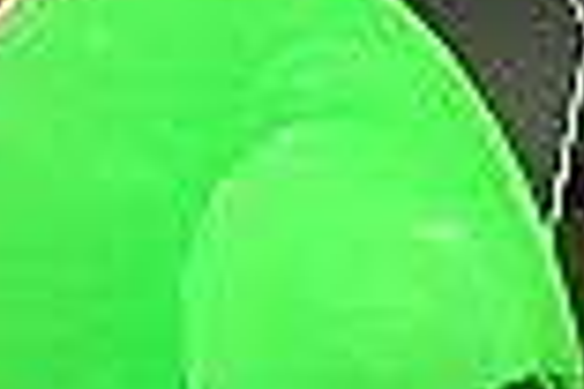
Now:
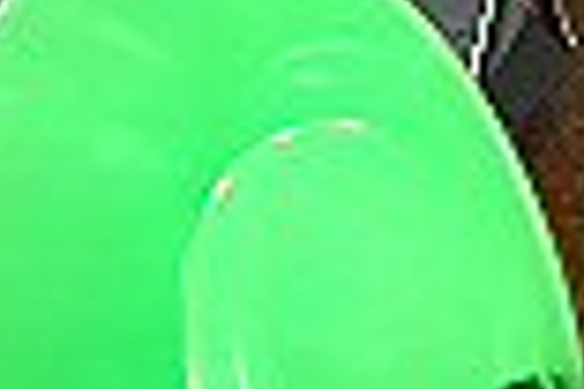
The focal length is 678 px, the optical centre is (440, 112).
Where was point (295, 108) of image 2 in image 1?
moved
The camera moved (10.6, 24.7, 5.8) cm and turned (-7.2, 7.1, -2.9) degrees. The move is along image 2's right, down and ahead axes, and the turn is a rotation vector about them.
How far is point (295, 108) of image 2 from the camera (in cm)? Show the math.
In image 1: it moved, so can't triangulate
Estimated depth ≈ 17.8 cm
